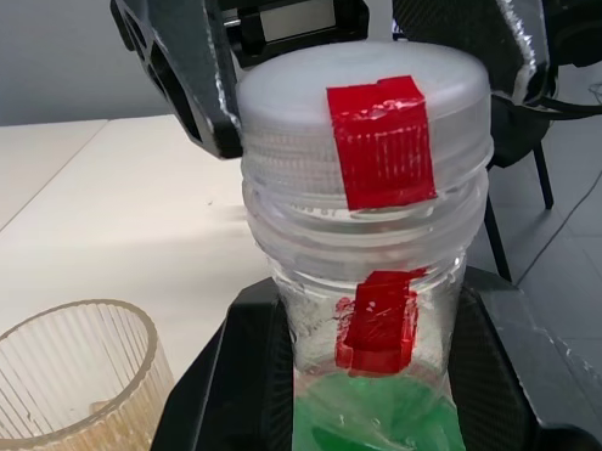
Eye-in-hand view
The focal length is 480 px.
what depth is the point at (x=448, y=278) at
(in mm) Roughly 71 millimeters.
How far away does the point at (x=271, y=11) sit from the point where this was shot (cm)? 12 centimeters from the camera.
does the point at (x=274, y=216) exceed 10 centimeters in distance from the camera No
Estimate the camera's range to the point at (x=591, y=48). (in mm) Roughly 260 millimeters.
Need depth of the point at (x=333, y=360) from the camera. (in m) It's roughly 0.08 meters from the lens.
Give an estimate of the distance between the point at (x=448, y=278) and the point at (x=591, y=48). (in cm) Best guess: 26 centimeters.
